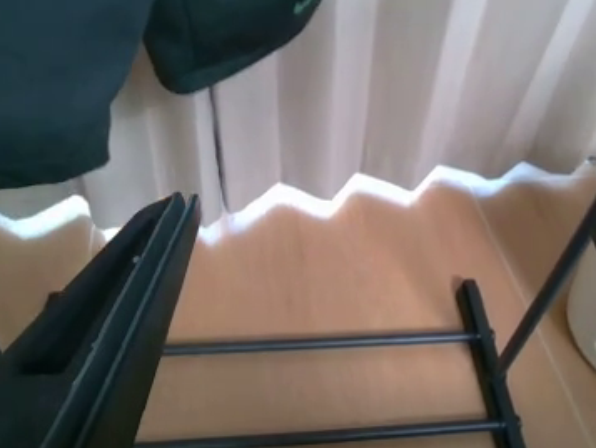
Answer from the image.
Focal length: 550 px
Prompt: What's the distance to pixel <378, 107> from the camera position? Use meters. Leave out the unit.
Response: 1.069

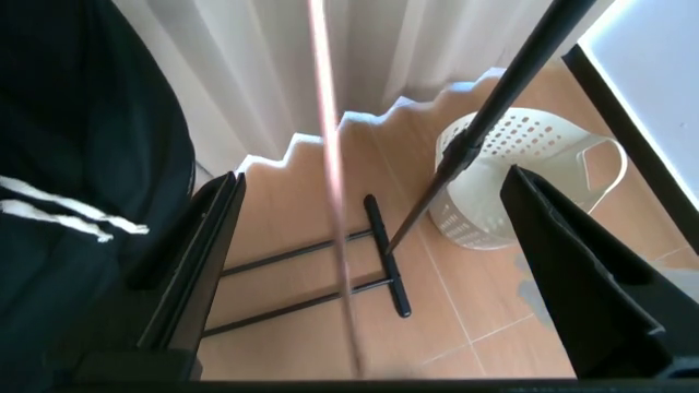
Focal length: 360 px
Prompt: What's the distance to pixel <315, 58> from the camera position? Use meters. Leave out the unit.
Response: 0.883

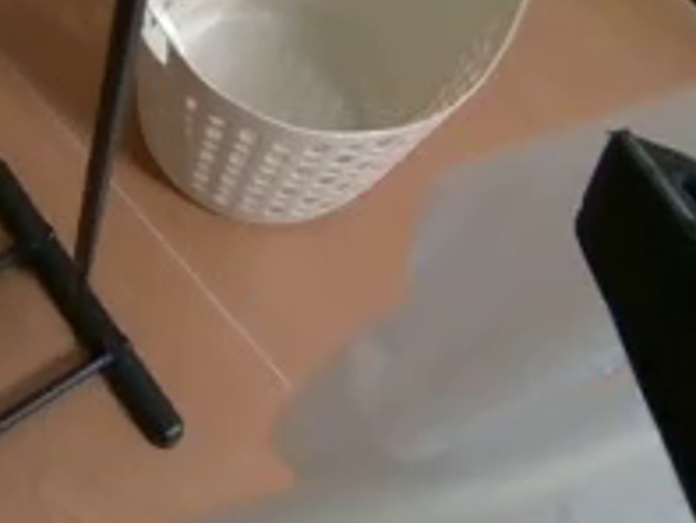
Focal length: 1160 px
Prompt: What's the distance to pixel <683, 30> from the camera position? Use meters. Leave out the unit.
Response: 1.714

